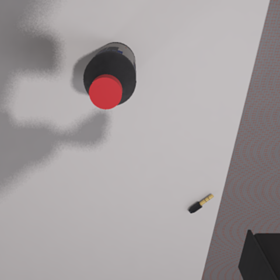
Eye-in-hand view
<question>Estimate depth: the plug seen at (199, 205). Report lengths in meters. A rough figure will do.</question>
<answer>0.49 m</answer>
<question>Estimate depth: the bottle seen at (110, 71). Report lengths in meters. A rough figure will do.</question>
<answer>0.25 m</answer>
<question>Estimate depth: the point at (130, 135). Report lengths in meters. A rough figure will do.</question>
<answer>0.44 m</answer>
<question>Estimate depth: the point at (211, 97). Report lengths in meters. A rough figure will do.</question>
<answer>0.41 m</answer>
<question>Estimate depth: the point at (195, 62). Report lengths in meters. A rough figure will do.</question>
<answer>0.39 m</answer>
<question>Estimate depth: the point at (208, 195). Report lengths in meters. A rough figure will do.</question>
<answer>0.49 m</answer>
